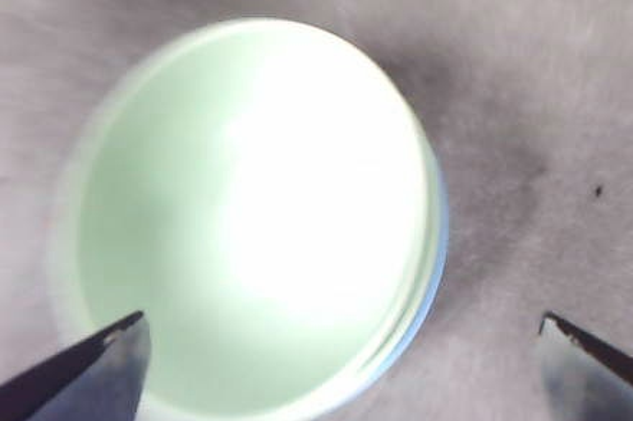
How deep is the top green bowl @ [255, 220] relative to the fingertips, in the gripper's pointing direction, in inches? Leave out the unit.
6.2
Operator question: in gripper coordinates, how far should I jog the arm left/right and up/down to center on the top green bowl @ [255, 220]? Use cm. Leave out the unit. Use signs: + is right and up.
[-4.1, -4.2]
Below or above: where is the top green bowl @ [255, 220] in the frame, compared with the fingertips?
above
